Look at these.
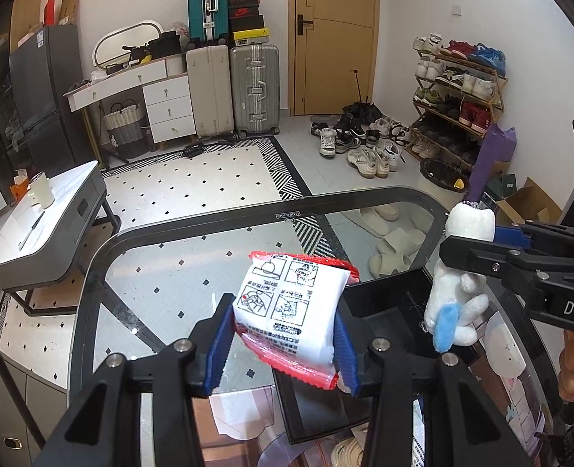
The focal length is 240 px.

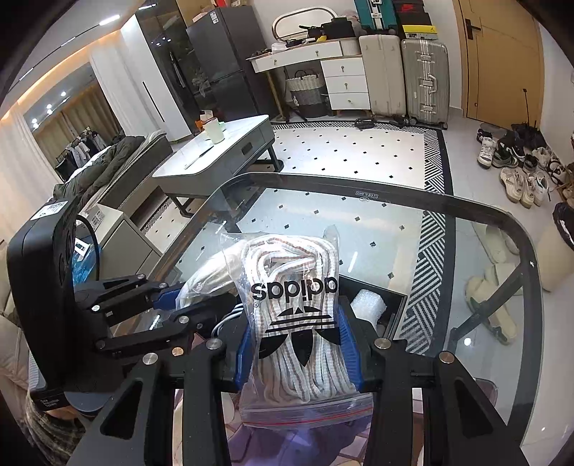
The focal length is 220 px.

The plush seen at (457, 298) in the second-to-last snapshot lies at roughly 0.11 metres from the camera.
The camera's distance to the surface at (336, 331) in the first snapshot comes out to 0.09 metres.
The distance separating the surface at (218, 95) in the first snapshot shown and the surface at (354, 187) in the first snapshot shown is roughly 1.14 metres.
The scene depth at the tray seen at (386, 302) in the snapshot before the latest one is 0.23 metres.
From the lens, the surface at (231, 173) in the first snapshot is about 1.34 metres away.
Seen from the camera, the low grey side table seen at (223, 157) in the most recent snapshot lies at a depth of 0.90 metres.
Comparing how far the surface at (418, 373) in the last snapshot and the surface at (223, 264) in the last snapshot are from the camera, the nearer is the surface at (418, 373) in the last snapshot.
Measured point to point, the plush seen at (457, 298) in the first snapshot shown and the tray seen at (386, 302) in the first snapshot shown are 0.13 metres apart.
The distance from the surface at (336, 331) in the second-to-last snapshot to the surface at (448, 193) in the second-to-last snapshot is 0.96 metres.
